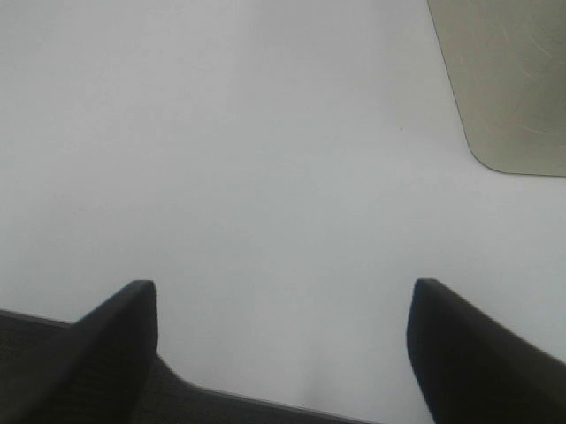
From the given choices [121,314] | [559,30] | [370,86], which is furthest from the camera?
[370,86]

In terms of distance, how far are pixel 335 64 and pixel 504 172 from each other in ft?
0.681

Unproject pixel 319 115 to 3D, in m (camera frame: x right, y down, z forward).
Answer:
(0.037, -0.083, 0.450)

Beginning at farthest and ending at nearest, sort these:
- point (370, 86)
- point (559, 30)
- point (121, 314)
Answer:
point (370, 86) > point (559, 30) > point (121, 314)

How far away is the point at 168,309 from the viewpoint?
33.2cm

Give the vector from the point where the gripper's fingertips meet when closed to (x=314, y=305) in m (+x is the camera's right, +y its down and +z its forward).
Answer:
(0.024, 0.053, 0.225)

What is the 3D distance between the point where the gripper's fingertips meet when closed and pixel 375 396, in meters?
0.232

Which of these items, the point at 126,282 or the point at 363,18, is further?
the point at 363,18

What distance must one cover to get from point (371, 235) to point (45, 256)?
26.2 centimetres

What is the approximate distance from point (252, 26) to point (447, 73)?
0.228 m

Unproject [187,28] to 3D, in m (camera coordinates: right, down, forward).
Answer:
(-0.107, -0.187, 0.494)

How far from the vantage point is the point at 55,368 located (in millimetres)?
75

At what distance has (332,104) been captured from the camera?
18.10 inches

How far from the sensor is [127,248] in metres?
0.353

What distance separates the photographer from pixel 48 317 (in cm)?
31.9

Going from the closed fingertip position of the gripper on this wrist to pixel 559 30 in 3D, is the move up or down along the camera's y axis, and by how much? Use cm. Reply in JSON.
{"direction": "up", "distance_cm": 14.8}

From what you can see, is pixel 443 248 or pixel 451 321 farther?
pixel 443 248

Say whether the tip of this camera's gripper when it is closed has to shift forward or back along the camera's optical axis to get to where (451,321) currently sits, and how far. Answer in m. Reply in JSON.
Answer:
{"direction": "back", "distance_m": 0.024}

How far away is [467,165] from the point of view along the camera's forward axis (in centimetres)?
43.7

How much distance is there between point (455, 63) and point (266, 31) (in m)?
0.211

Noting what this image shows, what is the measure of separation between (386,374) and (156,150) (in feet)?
0.880

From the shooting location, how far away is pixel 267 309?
0.340m

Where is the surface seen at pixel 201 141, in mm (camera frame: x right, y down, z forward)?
(-77, -52, 415)

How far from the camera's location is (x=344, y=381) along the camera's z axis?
0.318 m

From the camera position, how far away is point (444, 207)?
1.336ft

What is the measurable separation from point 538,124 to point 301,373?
28.0 centimetres

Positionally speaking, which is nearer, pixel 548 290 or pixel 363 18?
pixel 548 290
